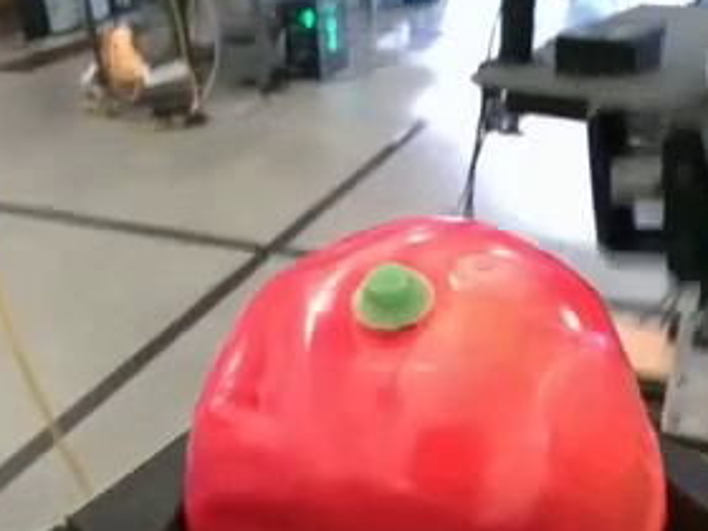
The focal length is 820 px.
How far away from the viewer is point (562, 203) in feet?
10.49

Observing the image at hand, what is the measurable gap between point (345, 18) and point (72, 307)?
122.21 inches

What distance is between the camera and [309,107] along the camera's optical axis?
4592 millimetres

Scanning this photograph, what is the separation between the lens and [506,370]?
0.217 feet

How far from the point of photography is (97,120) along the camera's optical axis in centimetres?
461.7

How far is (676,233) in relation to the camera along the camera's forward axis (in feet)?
0.78

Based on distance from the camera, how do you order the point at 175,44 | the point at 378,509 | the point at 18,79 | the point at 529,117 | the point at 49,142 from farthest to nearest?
1. the point at 18,79
2. the point at 175,44
3. the point at 49,142
4. the point at 529,117
5. the point at 378,509

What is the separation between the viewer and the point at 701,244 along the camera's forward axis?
0.758 feet

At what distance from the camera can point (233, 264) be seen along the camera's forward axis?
2.94m

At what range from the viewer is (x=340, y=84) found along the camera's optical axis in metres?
4.99

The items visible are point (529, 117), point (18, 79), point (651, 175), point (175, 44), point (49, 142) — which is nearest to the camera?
point (651, 175)

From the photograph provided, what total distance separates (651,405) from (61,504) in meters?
1.56

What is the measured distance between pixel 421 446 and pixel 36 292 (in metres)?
2.98

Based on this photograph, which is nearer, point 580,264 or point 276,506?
point 276,506

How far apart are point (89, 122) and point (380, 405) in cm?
481.4

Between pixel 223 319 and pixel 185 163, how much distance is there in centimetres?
151.7

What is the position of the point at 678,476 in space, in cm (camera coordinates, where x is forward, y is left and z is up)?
(8.6, -3.4, -2.2)

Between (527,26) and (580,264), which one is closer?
(527,26)

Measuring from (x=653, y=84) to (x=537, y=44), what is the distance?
23.0 cm

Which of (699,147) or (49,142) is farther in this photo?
(49,142)

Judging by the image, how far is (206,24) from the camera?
484.9 cm

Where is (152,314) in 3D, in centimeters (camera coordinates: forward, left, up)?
(265.4, 65.4, -16.2)

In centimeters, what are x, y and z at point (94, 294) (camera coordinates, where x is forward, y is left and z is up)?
(278.6, 88.7, -10.1)
